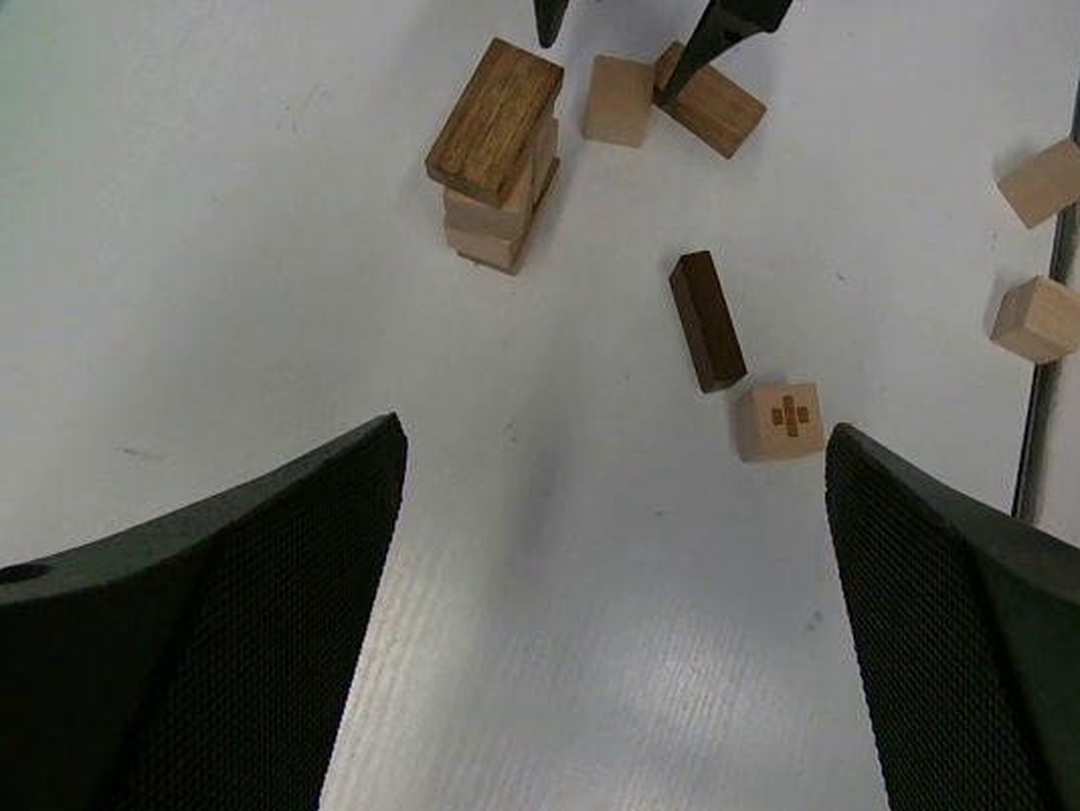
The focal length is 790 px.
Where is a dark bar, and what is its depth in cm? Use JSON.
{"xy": [706, 320], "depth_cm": 35.0}
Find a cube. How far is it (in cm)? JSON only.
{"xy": [619, 100], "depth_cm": 37.2}
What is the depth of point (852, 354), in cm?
38.7
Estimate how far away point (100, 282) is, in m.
0.34
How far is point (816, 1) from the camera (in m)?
0.44
